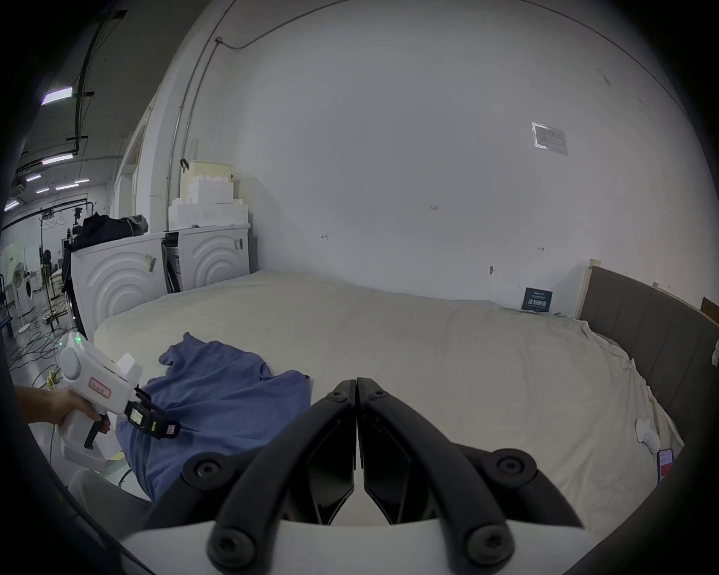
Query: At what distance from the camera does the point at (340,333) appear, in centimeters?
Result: 64.8 cm
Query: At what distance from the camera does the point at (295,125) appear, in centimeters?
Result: 119.0 cm
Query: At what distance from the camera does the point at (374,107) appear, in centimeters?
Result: 97.6 cm
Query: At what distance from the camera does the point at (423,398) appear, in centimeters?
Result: 39.4 cm
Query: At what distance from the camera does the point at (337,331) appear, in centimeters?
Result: 66.3 cm
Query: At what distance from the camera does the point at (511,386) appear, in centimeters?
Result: 39.3 cm
